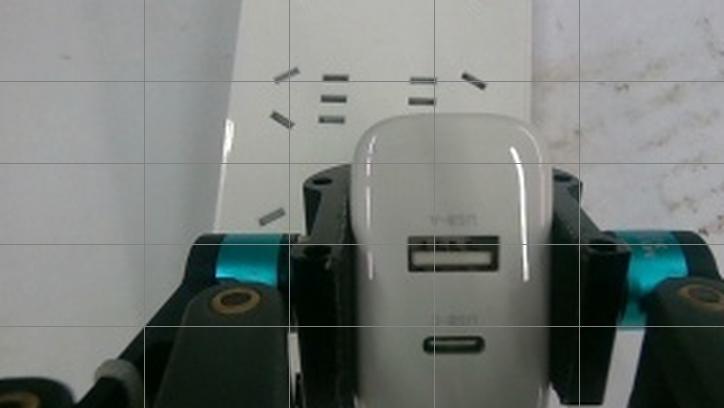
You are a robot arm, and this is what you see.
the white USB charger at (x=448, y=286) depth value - 9.1 cm
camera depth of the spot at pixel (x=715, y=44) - 18.4 cm
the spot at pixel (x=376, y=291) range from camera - 9.3 cm
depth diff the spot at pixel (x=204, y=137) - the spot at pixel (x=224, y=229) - 4.0 cm
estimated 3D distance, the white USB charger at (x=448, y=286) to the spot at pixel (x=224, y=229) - 8.3 cm
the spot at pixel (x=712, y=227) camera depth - 17.0 cm
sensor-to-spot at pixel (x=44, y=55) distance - 21.0 cm
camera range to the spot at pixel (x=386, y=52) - 16.3 cm
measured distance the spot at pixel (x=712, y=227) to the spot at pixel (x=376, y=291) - 13.3 cm
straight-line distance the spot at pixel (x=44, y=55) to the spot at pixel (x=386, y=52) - 13.0 cm
